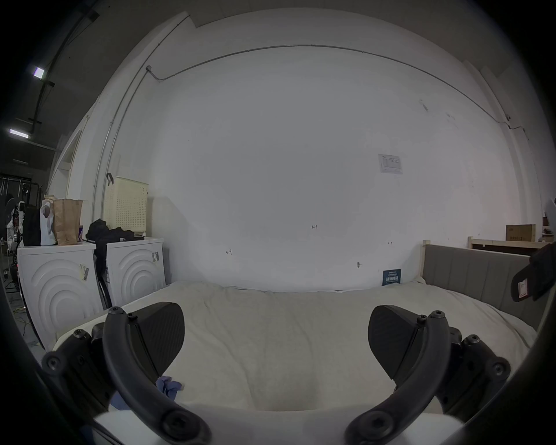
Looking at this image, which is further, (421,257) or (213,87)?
(213,87)

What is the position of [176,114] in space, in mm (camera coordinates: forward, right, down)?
(1336, -1119, -1201)

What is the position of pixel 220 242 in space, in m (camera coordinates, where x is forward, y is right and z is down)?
(1.220, -0.448, 0.144)

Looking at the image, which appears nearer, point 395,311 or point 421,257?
point 395,311

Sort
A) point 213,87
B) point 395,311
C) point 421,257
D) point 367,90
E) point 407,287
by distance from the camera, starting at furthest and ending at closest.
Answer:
point 213,87
point 367,90
point 421,257
point 407,287
point 395,311

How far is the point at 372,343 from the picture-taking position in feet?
0.225

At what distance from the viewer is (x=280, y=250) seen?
1.162 m

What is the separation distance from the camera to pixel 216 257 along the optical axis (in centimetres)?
121.9

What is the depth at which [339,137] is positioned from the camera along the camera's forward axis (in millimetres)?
1139

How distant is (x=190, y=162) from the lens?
1.283m

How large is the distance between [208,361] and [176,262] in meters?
1.127

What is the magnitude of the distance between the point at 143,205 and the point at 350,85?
2244 millimetres

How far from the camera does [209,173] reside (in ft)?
4.114

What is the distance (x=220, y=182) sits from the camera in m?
1.238

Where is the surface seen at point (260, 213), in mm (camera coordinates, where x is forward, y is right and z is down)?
(1191, -131, -73)

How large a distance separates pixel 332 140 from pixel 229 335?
1392 millimetres

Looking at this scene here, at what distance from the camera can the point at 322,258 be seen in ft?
3.699

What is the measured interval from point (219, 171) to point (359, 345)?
1.408m

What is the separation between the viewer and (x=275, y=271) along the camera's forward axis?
115.8 cm

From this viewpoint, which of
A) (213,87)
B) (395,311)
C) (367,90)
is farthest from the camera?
(213,87)

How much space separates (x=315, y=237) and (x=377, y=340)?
3.588 ft

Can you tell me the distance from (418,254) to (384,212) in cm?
49.8
